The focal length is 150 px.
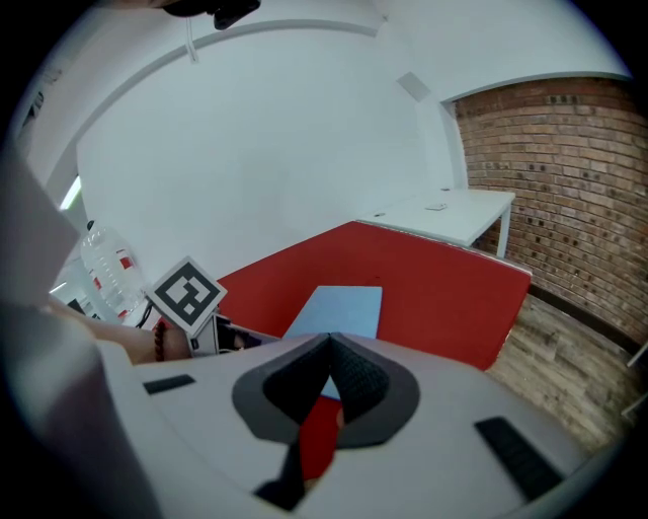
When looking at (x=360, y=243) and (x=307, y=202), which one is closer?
(x=360, y=243)

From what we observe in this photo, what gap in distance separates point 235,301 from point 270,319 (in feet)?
0.706

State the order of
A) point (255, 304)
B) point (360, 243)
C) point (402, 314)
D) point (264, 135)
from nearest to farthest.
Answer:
point (402, 314) < point (255, 304) < point (360, 243) < point (264, 135)

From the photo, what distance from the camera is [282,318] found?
32.3 centimetres

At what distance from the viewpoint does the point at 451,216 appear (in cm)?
51.2

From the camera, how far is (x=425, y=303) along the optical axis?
23.9 centimetres

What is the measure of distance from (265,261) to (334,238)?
354 mm

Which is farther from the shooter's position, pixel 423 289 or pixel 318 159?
pixel 318 159

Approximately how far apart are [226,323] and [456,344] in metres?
0.298

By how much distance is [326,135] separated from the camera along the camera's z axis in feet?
2.282

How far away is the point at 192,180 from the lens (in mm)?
557

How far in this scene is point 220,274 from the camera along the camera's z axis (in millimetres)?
729

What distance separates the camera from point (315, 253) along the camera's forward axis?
1.967 ft

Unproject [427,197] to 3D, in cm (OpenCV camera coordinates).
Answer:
(68.0, -40.2, 88.3)

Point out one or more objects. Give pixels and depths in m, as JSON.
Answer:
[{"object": "notebook", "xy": [338, 307], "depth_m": 0.296}]

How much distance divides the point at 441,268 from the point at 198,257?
100.1 centimetres

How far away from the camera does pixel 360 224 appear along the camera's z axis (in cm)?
76.7

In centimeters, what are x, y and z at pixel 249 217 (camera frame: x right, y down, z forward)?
(-38.4, -19.7, 70.5)
